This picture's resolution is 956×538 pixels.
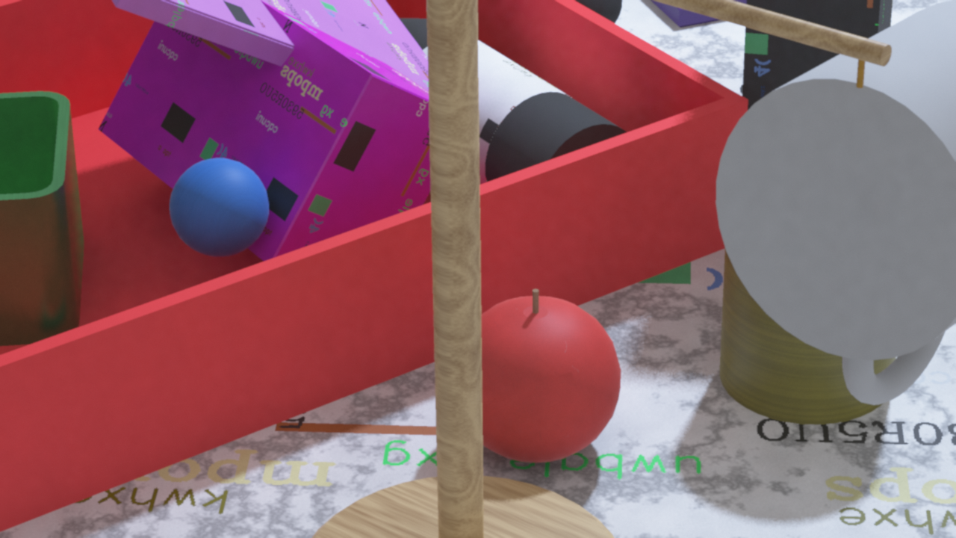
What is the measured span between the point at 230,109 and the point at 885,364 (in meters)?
0.315

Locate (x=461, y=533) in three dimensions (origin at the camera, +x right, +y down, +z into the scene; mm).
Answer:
(-6, 99, 981)

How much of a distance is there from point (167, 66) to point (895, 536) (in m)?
0.414

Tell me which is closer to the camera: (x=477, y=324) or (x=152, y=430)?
(x=477, y=324)

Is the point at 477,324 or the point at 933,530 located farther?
the point at 933,530

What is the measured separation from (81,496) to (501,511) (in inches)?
6.78

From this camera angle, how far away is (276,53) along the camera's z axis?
1.165 meters

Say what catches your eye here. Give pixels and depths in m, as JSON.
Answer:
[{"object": "ball", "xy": [219, 207], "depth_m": 1.118}]

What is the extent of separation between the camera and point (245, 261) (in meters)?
1.217

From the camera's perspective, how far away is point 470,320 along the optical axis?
36.78 inches

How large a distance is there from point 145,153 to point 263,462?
0.201m

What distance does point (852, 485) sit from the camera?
3.498 ft

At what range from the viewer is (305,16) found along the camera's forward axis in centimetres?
121.0

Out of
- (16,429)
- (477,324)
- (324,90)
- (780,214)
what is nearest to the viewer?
(780,214)

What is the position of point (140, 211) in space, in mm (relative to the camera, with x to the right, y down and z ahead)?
(-161, -27, 1258)

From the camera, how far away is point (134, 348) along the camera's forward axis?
1.046 m

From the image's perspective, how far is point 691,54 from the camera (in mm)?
1402

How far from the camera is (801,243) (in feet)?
2.692
